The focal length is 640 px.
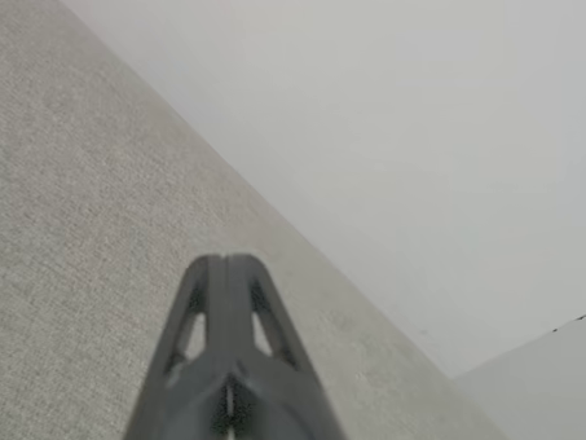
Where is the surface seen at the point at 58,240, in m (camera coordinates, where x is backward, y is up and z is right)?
(-0.243, -0.008, -0.092)

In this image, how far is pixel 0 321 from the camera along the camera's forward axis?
201 mm

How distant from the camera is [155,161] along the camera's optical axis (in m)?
0.346

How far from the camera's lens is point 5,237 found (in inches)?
8.67

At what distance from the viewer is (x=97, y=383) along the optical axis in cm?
22.1

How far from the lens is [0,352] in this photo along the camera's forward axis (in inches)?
7.68

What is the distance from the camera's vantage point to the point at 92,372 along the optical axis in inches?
8.72

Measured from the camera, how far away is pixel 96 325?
235 millimetres

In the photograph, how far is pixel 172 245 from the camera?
311 mm

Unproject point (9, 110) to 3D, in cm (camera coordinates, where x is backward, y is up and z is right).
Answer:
(-26.0, 4.7, -12.2)

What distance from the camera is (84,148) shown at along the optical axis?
293 mm

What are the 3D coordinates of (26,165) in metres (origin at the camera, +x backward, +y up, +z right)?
(-0.250, 0.023, -0.110)
